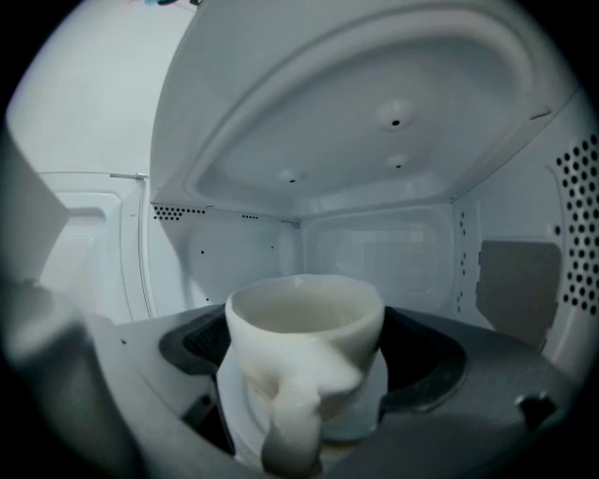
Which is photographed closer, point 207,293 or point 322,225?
point 207,293

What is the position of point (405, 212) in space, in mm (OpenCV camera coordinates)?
(166, -42, 193)

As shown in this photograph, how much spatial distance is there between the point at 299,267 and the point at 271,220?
12.1 centimetres

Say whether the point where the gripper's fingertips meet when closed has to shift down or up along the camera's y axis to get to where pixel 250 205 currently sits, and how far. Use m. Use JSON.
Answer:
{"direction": "up", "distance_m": 0.096}

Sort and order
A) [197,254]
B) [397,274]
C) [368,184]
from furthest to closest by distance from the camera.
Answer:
[397,274] → [368,184] → [197,254]

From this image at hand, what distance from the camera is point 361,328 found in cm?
6.4

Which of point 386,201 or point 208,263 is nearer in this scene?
point 208,263

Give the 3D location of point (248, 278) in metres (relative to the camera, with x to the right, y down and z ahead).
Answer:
(-0.086, 0.064, 0.219)

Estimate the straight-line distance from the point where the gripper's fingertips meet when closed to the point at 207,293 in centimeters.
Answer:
12.9

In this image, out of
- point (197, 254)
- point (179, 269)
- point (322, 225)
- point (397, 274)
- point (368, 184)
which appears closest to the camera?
point (179, 269)

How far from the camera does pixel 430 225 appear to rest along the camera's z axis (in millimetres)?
173

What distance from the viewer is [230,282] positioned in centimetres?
19.2

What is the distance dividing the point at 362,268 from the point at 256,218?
207mm

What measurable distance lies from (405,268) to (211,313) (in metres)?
0.26

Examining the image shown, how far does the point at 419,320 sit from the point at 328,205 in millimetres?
203

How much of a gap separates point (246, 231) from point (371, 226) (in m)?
0.21

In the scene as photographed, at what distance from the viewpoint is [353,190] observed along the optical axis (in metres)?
0.20

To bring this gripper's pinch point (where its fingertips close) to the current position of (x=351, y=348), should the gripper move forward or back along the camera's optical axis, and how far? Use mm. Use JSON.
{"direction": "back", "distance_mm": 49}

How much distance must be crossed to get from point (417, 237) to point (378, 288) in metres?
0.11

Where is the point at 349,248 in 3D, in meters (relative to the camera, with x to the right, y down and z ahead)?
(0.092, 0.017, 0.259)

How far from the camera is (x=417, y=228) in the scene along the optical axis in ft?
0.61

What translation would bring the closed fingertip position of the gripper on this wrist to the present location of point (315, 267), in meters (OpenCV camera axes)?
(0.039, 0.008, 0.196)

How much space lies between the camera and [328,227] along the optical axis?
0.28 meters

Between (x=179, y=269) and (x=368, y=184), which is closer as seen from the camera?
(x=179, y=269)

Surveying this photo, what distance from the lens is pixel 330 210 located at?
23.6cm

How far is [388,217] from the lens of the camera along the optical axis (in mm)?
210

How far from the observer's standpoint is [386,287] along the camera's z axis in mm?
221
